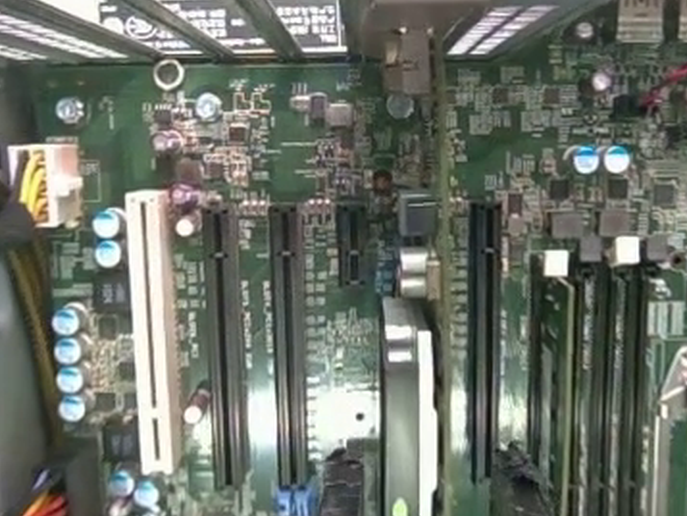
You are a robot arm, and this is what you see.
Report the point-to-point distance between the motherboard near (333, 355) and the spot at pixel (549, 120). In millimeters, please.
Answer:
100 millimetres
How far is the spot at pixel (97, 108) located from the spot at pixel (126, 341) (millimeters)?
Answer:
72 millimetres
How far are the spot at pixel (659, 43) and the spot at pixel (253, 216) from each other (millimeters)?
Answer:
131 millimetres
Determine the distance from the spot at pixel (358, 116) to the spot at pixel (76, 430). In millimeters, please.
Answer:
134 millimetres
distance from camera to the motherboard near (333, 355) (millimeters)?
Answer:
243 millimetres
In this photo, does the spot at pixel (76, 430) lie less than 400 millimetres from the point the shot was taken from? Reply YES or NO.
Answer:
YES
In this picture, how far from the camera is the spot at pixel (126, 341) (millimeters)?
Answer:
243 millimetres
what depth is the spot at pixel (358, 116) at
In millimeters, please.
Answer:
232 millimetres
